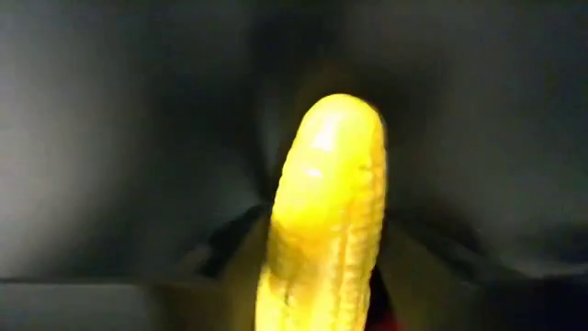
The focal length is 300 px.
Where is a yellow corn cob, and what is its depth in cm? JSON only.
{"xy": [322, 211], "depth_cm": 8.3}
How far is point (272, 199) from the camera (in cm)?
12.1
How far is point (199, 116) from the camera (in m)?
0.102
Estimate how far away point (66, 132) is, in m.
0.105
